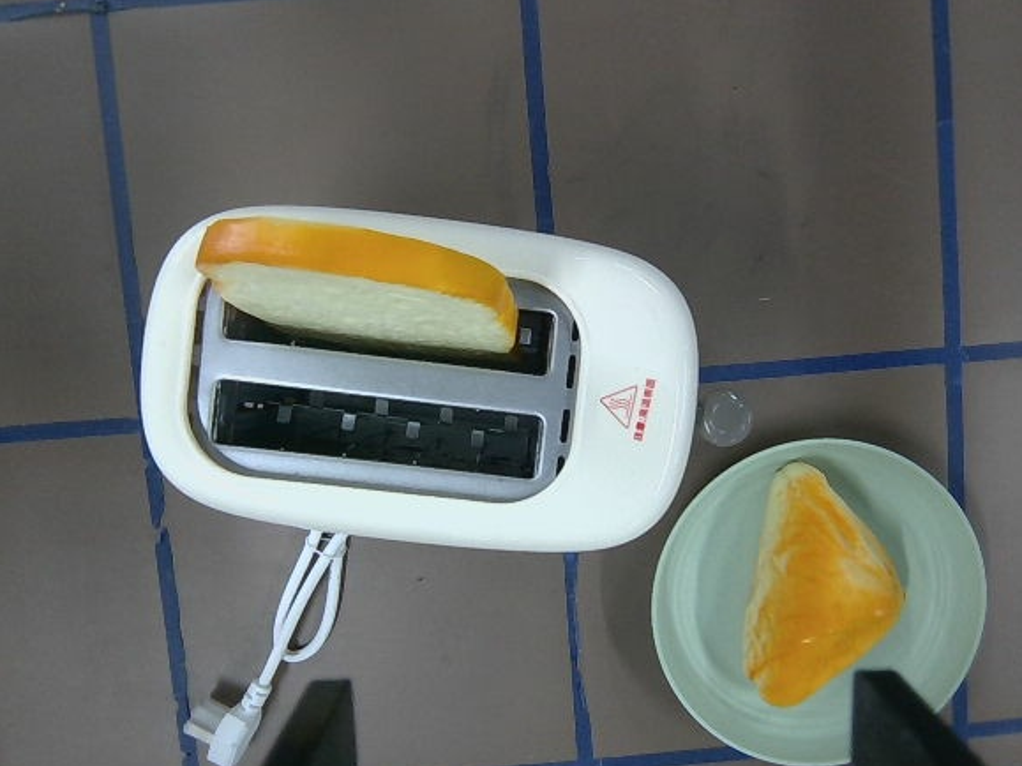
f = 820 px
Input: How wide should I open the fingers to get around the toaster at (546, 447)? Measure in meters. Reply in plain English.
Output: About 0.129m across.
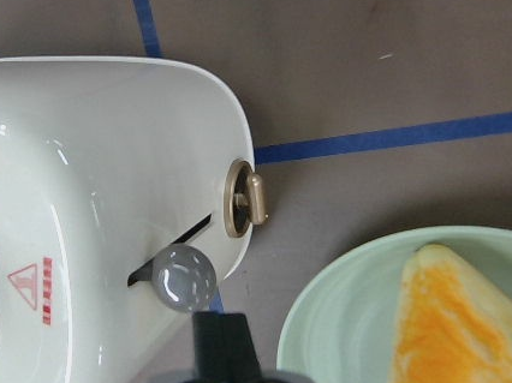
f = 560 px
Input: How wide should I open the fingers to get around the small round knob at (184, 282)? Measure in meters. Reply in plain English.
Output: About 0.022m across.
